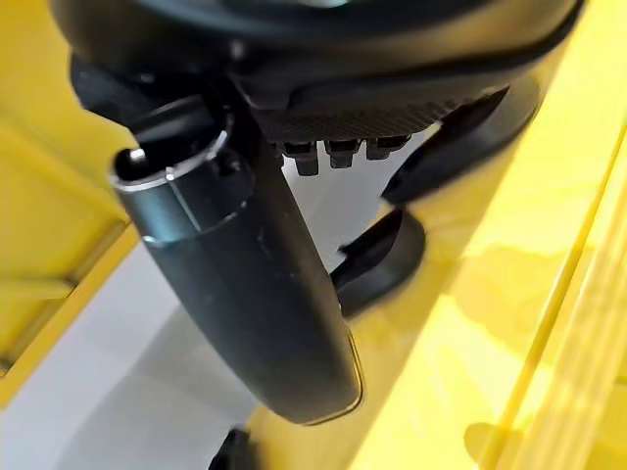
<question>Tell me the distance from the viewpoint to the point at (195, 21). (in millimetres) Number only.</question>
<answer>44</answer>
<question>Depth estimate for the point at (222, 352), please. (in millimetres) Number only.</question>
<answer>74</answer>
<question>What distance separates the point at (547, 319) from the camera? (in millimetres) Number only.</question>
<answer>165</answer>
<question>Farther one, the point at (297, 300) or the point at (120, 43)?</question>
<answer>point at (297, 300)</answer>
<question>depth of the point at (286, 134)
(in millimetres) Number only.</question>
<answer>71</answer>
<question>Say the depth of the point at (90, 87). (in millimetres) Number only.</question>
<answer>52</answer>
